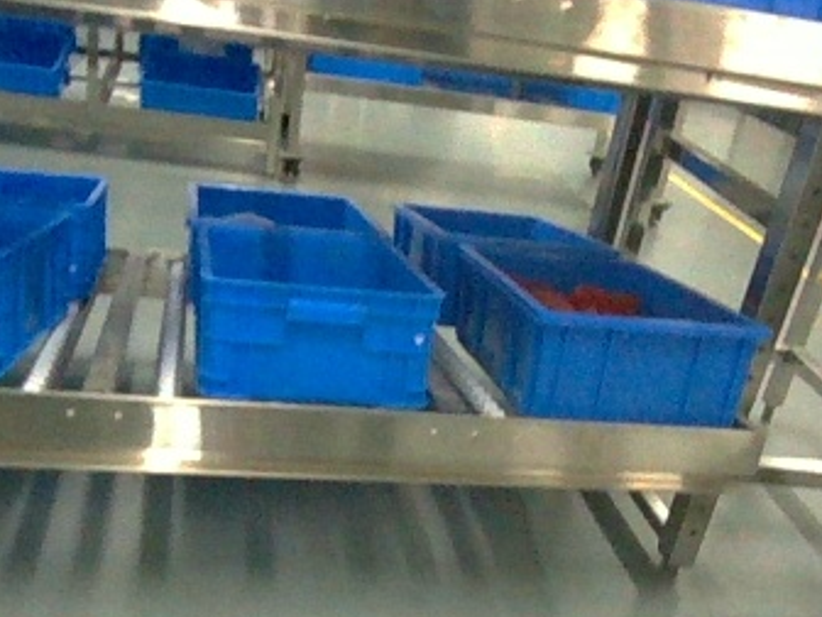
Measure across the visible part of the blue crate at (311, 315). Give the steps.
True size ≈ 31.4 cm
Edges: (199, 308), (433, 323)
Apparent size = √((433 - 199)² + (323 - 308)²) = 234 px
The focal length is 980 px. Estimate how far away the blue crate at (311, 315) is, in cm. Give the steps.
Depth = focal length × true size / apparent size = 980 × 31.4 / 234 = 131.5 cm
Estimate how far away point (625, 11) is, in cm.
110.3
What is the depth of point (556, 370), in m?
1.39
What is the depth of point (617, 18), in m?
1.10
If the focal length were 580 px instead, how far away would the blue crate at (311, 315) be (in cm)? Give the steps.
Depth = focal length × true size / apparent size = 580 × 31.4 / 234 = 77.8 cm
